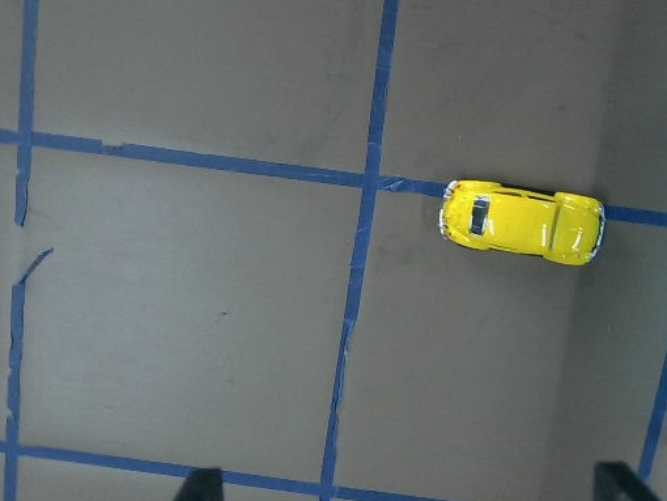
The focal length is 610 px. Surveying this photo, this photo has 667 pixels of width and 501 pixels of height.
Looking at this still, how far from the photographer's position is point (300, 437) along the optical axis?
1.529 ft

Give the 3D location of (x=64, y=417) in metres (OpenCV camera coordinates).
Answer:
(-0.207, 0.129, 0.476)

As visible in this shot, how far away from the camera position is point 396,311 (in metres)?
0.445

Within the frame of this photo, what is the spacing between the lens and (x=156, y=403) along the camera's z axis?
1.538ft

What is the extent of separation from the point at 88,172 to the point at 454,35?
0.273 metres

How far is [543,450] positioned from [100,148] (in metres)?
0.395

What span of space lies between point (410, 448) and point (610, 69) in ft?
1.011

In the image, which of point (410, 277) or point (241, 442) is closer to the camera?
point (410, 277)

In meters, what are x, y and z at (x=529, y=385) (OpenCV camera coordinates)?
(0.146, 0.101, 0.448)

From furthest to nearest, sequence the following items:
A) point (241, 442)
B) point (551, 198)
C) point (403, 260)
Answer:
point (241, 442), point (403, 260), point (551, 198)

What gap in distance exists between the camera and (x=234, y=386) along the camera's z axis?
46.2 cm

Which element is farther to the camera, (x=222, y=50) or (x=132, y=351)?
(x=132, y=351)

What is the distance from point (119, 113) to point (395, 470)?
332 mm

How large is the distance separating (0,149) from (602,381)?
46.8cm

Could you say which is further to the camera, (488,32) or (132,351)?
(132,351)

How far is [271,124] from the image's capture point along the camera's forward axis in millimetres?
428

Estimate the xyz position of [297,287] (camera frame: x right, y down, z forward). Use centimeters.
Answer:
(-2.6, 2.7, 44.7)

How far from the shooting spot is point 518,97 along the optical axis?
41.5cm

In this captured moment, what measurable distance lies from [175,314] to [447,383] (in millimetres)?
209

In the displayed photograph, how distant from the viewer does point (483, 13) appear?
0.407 metres

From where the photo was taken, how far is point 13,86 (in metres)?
0.436

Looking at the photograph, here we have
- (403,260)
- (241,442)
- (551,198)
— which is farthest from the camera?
(241,442)

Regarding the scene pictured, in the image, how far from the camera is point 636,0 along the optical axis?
399 mm
